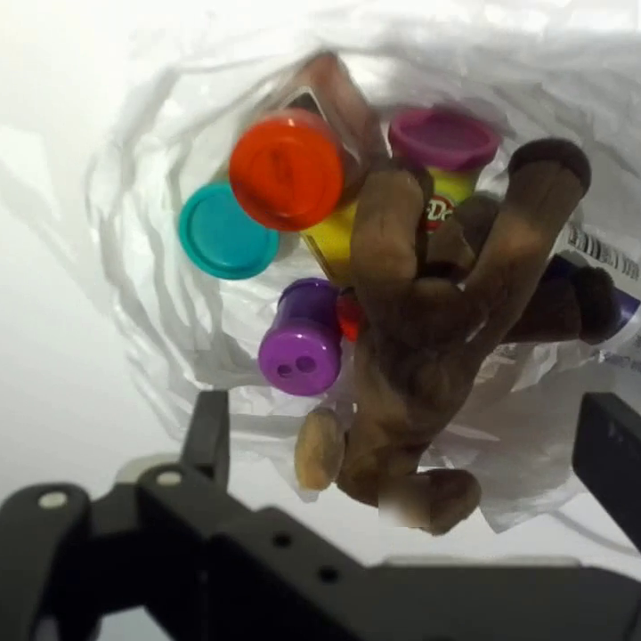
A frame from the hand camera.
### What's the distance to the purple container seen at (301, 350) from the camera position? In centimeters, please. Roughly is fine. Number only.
35

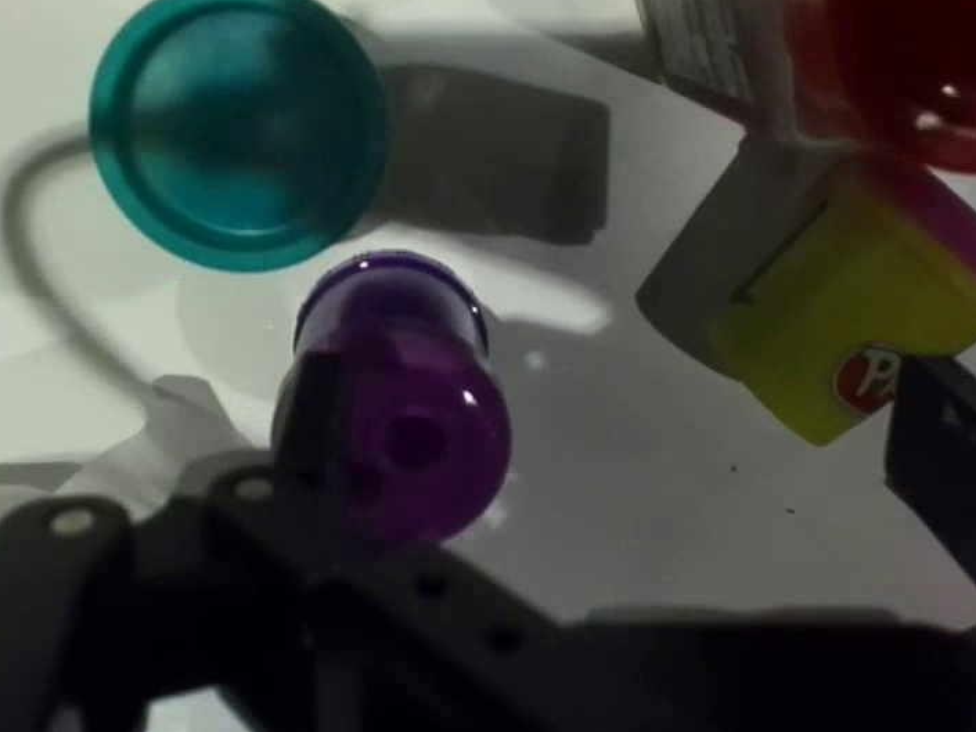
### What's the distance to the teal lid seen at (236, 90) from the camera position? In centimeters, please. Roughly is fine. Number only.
17

